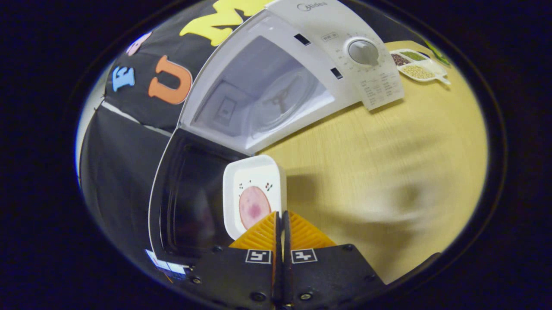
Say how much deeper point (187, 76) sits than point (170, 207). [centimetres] ~20.4 cm.
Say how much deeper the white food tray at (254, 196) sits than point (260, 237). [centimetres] ~10.4 cm.
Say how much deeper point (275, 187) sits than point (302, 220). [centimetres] ~5.5 cm.
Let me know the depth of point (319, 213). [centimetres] ~19.1 cm.
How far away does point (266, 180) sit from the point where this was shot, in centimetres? ~18.9 cm.
